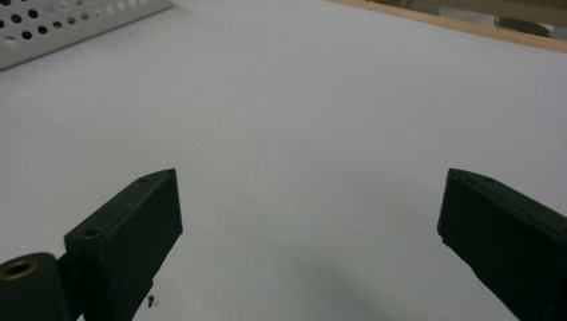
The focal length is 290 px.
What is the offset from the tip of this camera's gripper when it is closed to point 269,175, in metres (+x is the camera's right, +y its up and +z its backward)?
(-0.017, -0.003, -0.071)

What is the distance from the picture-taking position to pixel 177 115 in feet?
0.749

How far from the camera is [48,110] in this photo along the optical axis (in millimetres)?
238

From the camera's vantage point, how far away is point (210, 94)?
24.8 cm

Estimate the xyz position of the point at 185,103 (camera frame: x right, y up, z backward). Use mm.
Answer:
(-81, 47, -240)

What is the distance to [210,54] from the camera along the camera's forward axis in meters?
0.300

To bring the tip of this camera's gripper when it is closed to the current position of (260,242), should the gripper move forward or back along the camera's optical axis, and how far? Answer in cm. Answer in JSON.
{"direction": "forward", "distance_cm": 3.9}

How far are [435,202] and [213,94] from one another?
187 millimetres

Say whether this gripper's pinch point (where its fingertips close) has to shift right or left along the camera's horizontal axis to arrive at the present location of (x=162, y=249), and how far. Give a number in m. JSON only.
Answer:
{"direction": "left", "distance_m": 0.043}

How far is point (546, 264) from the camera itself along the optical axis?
0.061m

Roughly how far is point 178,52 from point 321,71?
0.501ft

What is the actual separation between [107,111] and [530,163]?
309mm

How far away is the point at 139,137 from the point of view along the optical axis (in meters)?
0.212

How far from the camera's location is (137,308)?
0.070 metres

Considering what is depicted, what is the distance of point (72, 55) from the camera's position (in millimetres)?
304

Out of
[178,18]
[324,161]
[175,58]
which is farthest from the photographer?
[178,18]

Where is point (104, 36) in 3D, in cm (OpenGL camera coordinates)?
(-20.8, 14.4, -33.7)

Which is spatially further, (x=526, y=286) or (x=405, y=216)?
(x=405, y=216)

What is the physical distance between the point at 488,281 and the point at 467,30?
1.354 feet

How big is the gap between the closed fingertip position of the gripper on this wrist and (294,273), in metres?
0.055

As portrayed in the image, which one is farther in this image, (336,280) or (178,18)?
(178,18)

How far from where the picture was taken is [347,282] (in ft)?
0.446

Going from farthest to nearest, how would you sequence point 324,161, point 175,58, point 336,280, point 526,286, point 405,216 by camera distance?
point 175,58 > point 324,161 > point 405,216 > point 336,280 > point 526,286

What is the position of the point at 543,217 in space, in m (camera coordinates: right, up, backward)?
(0.059, -0.013, -0.065)

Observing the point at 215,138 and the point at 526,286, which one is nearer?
the point at 526,286

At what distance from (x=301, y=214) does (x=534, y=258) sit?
0.110m

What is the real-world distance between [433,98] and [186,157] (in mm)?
201
